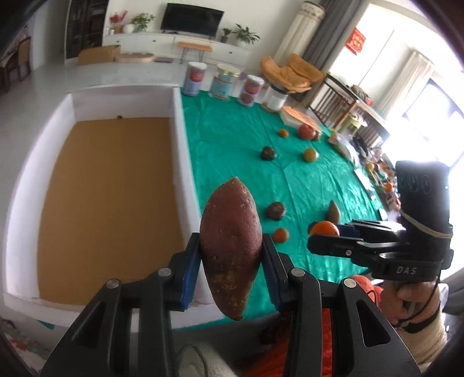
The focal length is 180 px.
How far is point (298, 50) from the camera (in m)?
1.965
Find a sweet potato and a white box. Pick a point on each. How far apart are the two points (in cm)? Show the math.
Sweet potato: at (231, 246), depth ≈ 9.5 cm
White box: at (181, 162), depth ≈ 25.3 cm
Difference in the image plane ≈ 10.2 cm
Depth difference = 25.3 - 9.5 = 15.8 cm
Total distance = √(difference in the image plane² + depth difference²) = √(10.2² + 15.8²) = 18.8 cm
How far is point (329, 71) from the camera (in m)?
1.837
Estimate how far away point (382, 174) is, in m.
0.838
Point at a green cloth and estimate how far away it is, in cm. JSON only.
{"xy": [232, 145], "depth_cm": 46.8}
